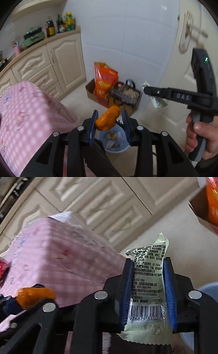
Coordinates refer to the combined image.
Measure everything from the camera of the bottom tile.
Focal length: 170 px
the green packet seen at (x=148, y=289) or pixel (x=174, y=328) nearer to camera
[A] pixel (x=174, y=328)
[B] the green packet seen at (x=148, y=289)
A
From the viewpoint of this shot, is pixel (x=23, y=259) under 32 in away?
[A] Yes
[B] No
A
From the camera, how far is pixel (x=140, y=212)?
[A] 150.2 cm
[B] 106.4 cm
B
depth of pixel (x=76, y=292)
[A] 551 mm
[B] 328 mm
B
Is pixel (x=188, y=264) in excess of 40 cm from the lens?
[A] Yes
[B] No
A
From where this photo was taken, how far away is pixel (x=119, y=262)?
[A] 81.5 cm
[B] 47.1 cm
B
